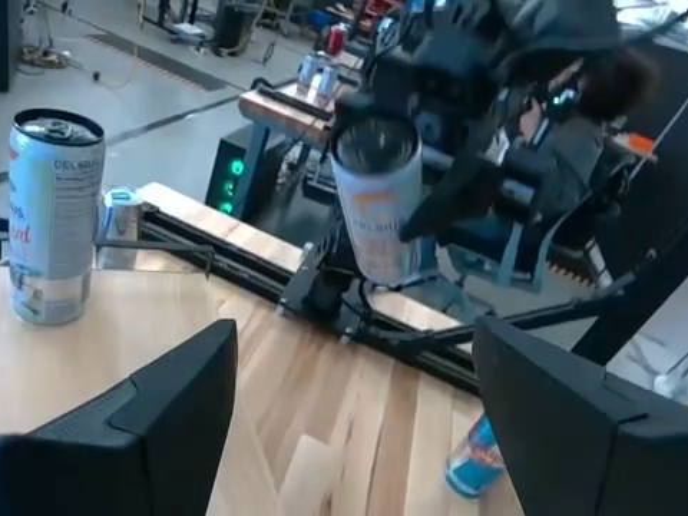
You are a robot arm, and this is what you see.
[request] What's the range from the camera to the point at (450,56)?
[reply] 32.5cm
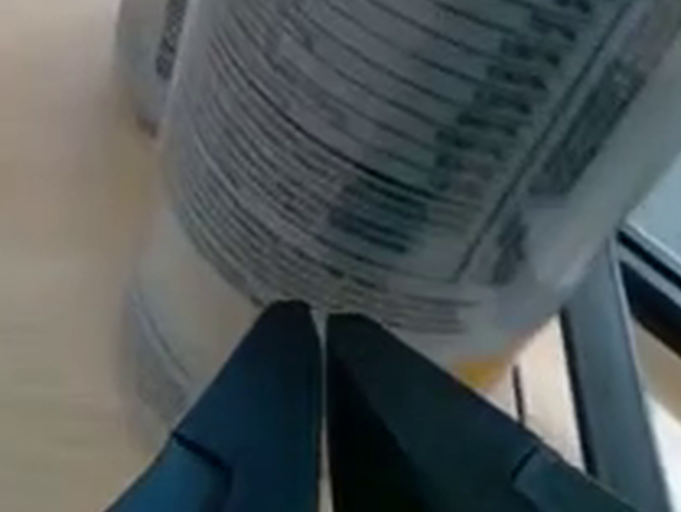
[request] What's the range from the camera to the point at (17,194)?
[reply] 18.2cm
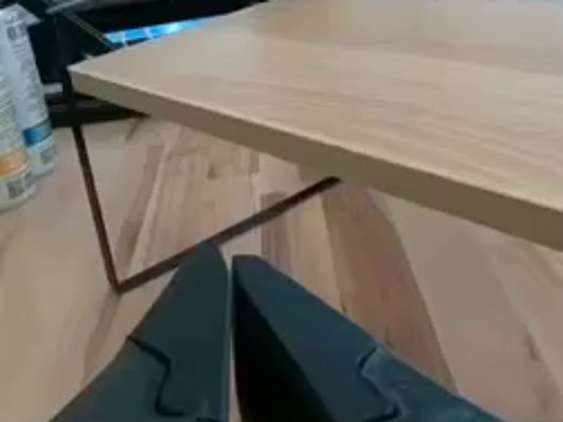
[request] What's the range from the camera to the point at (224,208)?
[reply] 54.2cm
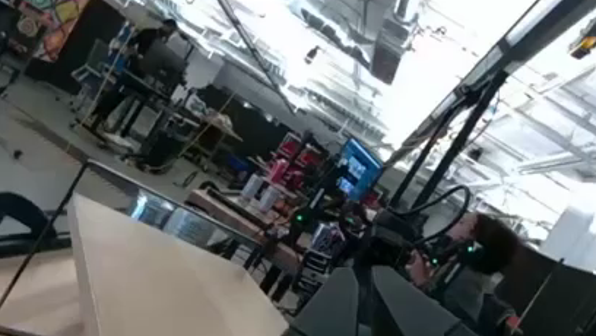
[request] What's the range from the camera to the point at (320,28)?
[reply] 516.2cm
